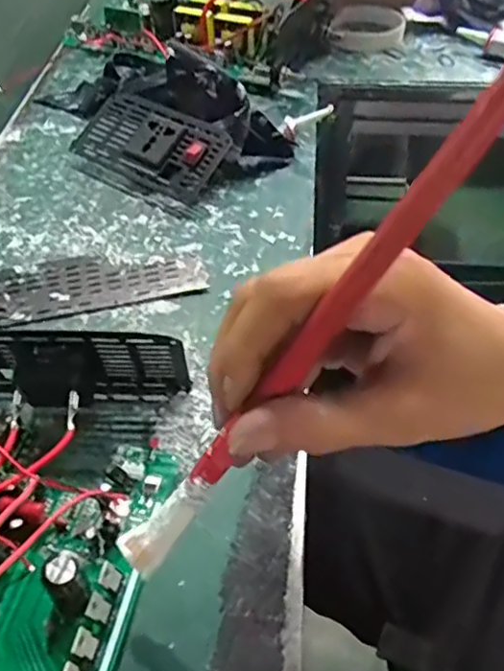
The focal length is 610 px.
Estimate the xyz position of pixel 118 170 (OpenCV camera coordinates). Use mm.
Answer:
(-110, -136, 502)

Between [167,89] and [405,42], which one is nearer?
[167,89]

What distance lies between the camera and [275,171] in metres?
0.516

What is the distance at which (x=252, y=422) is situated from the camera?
197mm

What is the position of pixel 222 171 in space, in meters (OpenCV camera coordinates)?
(-0.025, -0.137, 0.511)

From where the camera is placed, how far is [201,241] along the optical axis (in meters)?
0.460

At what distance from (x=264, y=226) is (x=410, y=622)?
32.3 cm

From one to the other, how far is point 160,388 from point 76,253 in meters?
0.145

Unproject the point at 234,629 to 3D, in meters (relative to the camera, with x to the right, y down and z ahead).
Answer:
(-0.008, 0.136, 0.283)

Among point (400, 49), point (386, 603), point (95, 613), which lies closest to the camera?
point (95, 613)

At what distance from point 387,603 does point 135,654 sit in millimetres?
268

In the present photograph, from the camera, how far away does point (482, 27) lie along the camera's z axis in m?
0.669

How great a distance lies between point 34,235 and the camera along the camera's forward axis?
0.461 meters

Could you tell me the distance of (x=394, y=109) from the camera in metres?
0.628

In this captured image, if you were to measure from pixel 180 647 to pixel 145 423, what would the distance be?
0.401 ft

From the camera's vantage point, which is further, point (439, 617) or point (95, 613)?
point (439, 617)

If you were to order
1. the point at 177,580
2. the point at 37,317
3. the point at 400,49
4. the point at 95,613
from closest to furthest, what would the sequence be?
1. the point at 95,613
2. the point at 177,580
3. the point at 37,317
4. the point at 400,49

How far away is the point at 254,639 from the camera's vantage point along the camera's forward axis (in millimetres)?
280

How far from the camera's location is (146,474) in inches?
12.86

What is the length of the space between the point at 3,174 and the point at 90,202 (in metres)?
0.087

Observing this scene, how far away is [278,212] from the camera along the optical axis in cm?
48.4

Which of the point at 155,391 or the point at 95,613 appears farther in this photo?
the point at 155,391

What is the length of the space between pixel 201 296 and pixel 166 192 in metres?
0.113
